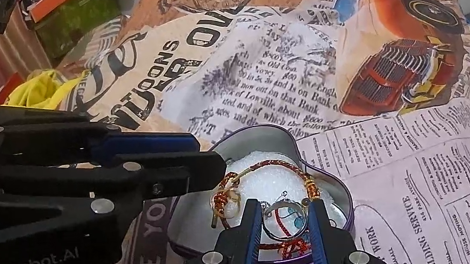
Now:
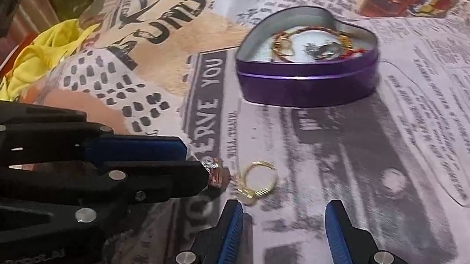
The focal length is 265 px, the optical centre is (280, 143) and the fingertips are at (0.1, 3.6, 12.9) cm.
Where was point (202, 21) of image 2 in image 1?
[150, 127]
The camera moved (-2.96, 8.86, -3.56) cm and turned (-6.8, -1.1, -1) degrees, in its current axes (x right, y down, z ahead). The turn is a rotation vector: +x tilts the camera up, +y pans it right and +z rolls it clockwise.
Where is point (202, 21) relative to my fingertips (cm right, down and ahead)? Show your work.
In image 1: (150, 127)
Lens distortion: too large to triangulate
Estimated depth: about 25.2 cm
Right of the camera: about -8.3 cm
Down from the camera: about -13.1 cm
From the fingertips = (right, down, depth) - fingertips = (-8.3, -13.1, 25.2) - (0.1, 3.6, 12.9) = (-8.4, -16.7, 12.3) cm
Is that point where the fingertips would close? no
